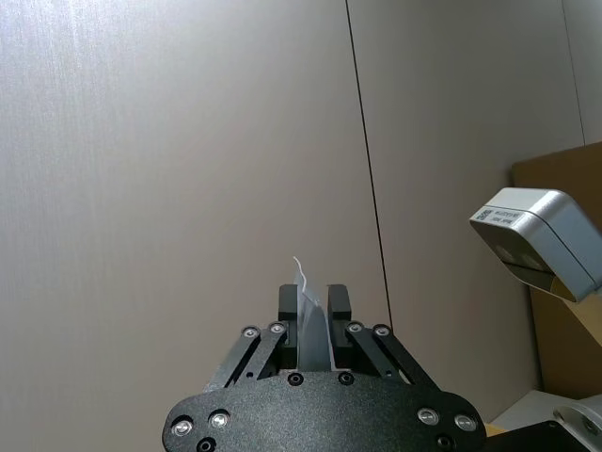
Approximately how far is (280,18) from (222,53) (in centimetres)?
11.3

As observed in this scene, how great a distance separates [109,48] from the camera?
37.7 cm

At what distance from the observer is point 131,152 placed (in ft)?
1.251

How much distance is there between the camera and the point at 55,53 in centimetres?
35.0

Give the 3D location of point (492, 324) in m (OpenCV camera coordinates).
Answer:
(0.396, 0.199, 0.756)

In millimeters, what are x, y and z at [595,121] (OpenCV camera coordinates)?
(912, -328, 1130)

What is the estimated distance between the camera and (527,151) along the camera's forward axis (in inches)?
35.10

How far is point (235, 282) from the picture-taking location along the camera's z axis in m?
0.438

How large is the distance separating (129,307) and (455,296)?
0.565 m

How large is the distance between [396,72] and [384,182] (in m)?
0.196

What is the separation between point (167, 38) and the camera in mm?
413

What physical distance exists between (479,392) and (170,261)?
0.647 m

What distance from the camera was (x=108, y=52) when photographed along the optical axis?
0.376 m

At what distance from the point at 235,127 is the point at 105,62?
150 mm

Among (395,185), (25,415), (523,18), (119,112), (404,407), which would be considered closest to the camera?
(404,407)

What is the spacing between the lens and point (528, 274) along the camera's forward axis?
6.30 inches

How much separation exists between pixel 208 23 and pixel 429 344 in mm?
590

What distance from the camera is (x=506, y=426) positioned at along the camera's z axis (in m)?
0.710

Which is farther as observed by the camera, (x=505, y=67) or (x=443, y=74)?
(x=505, y=67)

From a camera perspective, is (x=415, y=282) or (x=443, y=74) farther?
(x=443, y=74)

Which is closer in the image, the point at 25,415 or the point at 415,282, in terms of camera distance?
the point at 25,415

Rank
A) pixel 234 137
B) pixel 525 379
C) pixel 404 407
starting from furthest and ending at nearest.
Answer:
1. pixel 525 379
2. pixel 234 137
3. pixel 404 407

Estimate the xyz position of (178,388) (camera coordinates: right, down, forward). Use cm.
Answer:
(-12.9, 17.0, 39.0)
